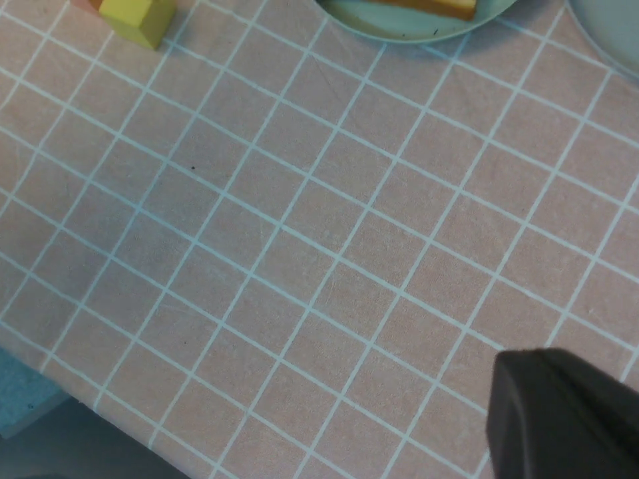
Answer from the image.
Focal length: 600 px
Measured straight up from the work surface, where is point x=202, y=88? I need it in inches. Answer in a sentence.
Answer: It's 0.0 in up.
